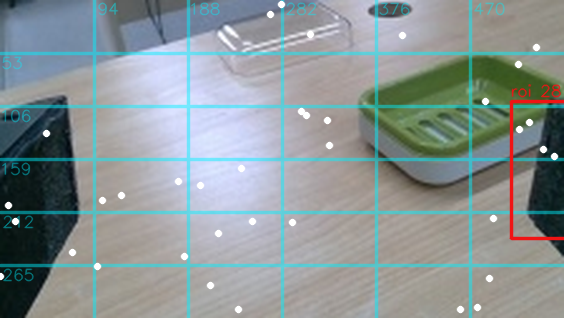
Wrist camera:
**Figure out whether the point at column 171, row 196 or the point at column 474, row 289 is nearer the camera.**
the point at column 474, row 289

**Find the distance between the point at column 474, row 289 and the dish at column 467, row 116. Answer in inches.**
6.0 in

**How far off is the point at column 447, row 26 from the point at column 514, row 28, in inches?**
2.5 in

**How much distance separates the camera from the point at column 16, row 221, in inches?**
3.1 in

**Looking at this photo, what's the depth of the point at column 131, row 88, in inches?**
21.1 in

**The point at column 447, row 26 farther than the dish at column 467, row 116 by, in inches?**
6.1 in

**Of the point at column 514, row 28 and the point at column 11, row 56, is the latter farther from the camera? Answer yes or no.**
yes

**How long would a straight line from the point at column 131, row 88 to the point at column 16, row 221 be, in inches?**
18.8 in

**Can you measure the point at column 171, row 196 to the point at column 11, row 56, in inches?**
87.7 in

